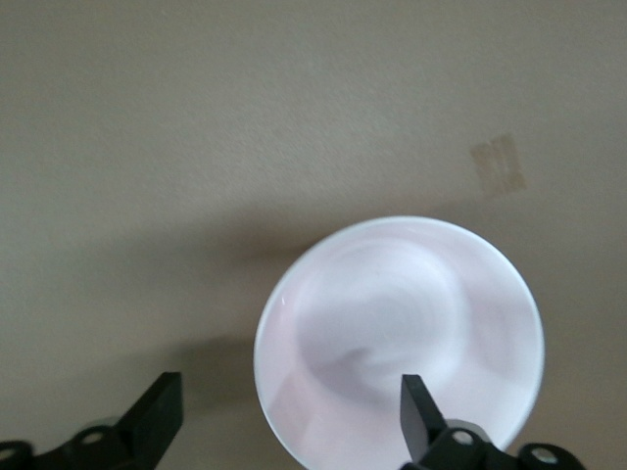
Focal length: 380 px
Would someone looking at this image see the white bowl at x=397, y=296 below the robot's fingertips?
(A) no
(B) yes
A
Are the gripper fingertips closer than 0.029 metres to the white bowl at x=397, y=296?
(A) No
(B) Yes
A
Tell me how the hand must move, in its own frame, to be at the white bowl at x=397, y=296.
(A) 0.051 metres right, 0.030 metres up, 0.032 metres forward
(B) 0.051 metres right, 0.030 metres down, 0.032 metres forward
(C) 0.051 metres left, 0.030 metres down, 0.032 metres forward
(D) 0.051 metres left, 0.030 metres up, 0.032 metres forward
A
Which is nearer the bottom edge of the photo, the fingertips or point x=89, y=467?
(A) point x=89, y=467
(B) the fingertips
A
